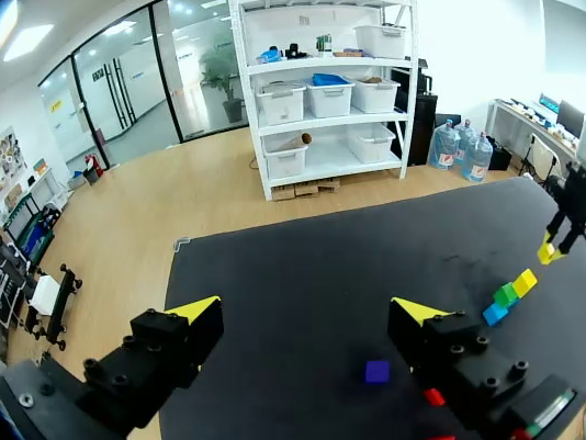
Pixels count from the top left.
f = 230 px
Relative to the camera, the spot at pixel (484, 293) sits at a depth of 0.3 meters.
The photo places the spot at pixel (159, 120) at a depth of 2.6 meters.
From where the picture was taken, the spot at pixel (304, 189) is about 1.7 meters away.
